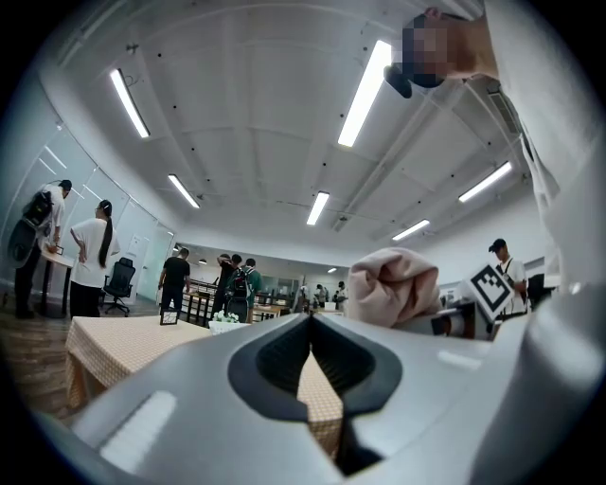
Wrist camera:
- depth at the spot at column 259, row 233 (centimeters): 415.3
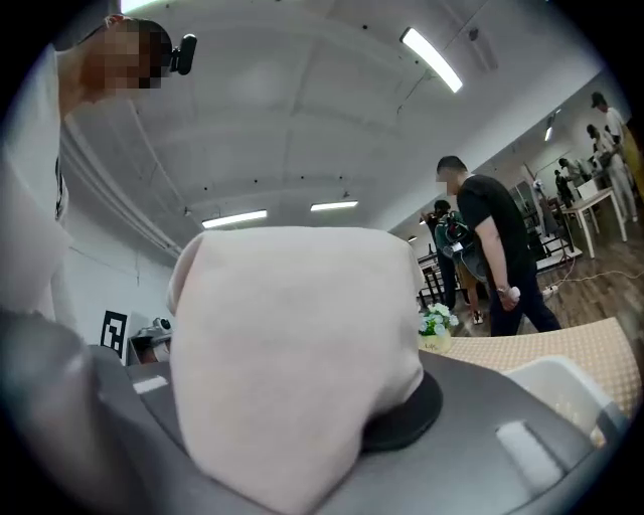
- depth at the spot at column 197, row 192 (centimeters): 232.6
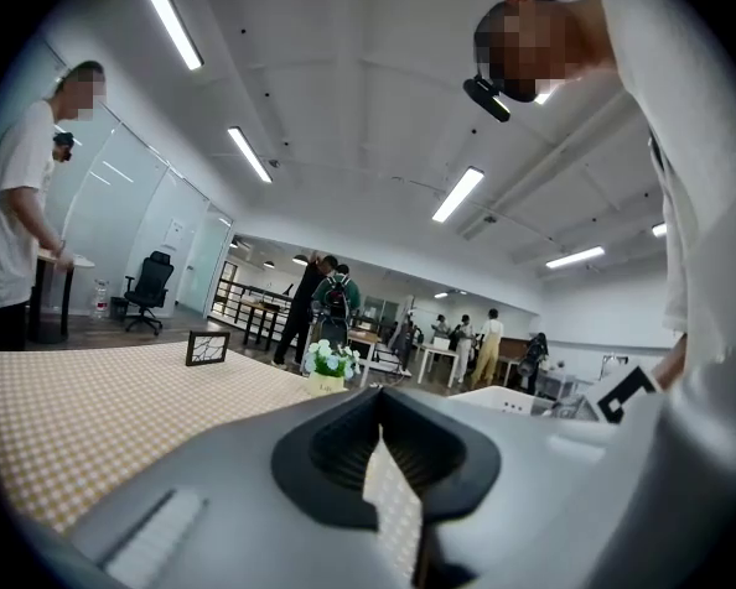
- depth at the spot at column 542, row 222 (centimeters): 242.7
